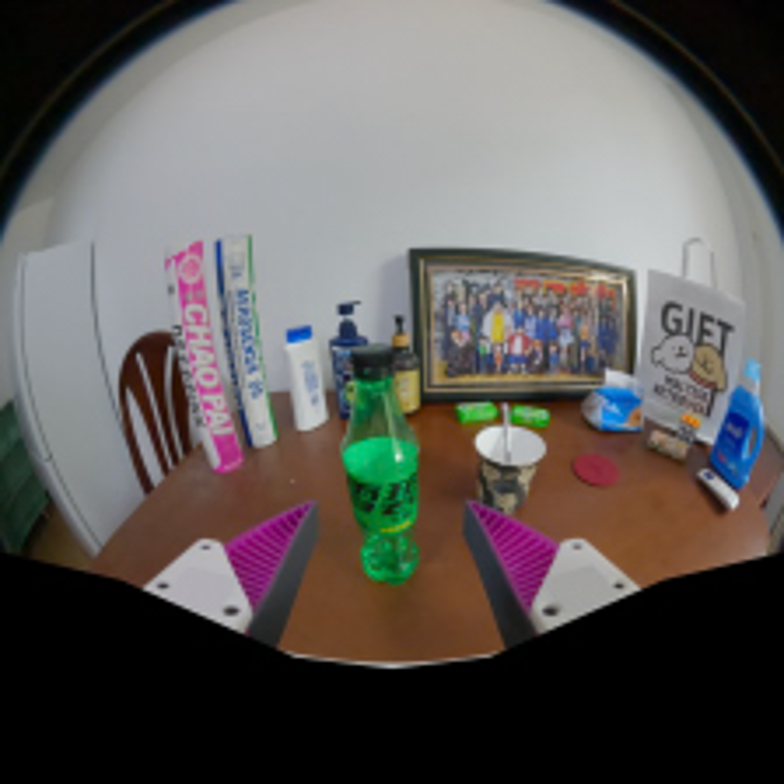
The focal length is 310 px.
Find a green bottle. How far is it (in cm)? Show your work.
Location: (379, 449)
Opposite edges: (348, 470), (417, 457)
Apparent size = sqrt((417 - 348)^2 + (470 - 457)^2) = 70 px
True size ≈ 5.3 cm
Distance from the camera = focal length * true size / apparent size = 310 * 5.3 / 70 = 23.5 cm
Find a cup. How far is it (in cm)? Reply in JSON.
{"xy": [502, 484], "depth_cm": 35.0}
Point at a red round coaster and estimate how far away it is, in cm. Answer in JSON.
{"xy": [593, 470], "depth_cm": 42.2}
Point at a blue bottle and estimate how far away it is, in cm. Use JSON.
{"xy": [348, 337], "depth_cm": 59.2}
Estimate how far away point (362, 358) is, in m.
0.211
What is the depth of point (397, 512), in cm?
23.2
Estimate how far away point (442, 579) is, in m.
0.285
